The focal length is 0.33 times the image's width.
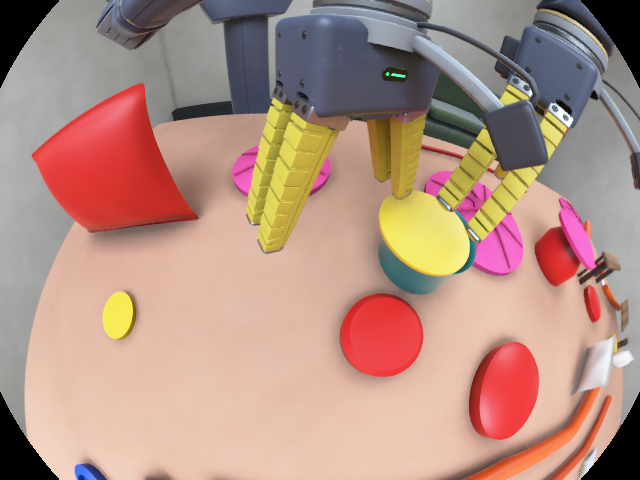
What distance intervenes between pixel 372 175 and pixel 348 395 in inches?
13.94

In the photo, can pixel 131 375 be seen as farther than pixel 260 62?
No

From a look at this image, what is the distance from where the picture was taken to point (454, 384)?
18.3cm

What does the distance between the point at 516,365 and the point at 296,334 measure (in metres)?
0.30

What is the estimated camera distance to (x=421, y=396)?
178 millimetres

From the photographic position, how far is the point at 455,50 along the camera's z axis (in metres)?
1.23

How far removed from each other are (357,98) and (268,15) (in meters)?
0.73

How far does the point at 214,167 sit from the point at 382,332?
40.1 cm

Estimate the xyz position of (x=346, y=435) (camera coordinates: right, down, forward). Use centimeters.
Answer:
(2.7, 20.3, 15.4)

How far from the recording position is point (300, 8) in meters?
1.13

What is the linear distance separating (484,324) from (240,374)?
0.33 metres

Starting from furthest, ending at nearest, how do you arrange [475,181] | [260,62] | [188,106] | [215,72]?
[188,106]
[215,72]
[260,62]
[475,181]

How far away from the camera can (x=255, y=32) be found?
0.41m

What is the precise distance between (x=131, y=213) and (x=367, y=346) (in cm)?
34.3

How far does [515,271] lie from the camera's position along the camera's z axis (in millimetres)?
280

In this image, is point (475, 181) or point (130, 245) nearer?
point (475, 181)

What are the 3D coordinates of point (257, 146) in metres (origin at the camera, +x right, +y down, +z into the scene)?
(-0.127, -0.191, 0.394)

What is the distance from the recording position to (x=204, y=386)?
0.17 metres

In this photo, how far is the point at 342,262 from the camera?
273 mm

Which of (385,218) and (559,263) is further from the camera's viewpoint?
(559,263)

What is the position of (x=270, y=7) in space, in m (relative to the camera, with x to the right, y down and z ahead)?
(-0.143, -0.672, 0.338)

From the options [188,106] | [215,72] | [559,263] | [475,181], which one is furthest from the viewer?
[188,106]

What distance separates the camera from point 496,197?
98 mm
